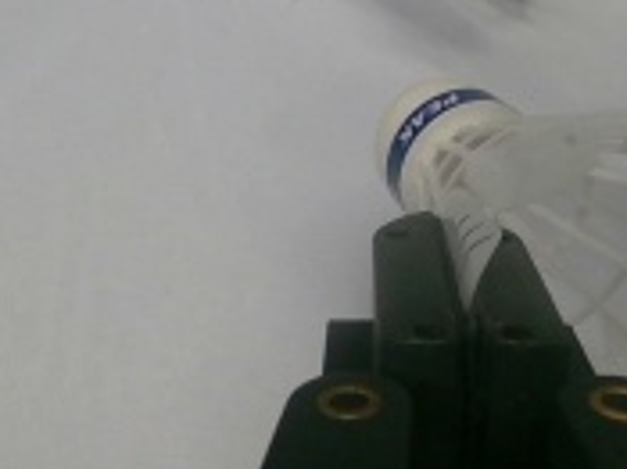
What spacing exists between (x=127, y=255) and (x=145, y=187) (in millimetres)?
19

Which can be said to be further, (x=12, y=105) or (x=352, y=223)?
(x=12, y=105)

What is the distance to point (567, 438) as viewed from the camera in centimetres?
6.8

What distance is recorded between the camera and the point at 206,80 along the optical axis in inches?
8.55

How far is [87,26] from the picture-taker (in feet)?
0.788

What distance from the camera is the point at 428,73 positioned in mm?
195

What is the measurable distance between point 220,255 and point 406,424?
5.01 inches

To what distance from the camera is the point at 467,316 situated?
0.087 m

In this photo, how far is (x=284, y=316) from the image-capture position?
0.594 ft

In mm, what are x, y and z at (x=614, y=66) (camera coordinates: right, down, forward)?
(71, -40, 179)

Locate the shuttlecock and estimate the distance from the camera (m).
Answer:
(625, 209), 0.113 m

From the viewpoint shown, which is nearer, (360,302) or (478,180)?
(478,180)

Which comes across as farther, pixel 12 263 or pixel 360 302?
pixel 12 263

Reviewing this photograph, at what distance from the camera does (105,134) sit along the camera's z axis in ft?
0.724

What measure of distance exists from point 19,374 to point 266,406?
67 millimetres

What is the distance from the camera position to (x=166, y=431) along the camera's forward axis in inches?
7.06

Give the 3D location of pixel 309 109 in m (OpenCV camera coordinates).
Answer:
(0.000, -0.032, 0.202)

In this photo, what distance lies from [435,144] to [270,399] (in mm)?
75
